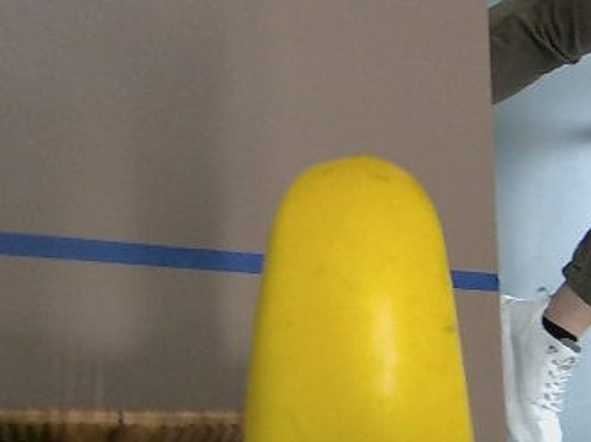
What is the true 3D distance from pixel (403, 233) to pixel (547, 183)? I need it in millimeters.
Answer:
1405 mm
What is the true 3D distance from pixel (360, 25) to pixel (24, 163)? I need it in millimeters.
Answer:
202 mm
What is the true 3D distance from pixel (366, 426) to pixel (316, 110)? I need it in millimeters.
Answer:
344 mm
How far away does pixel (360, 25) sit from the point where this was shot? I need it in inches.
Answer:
19 in
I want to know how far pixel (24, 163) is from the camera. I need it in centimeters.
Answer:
41 cm
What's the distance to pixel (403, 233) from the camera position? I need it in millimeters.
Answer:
144 mm
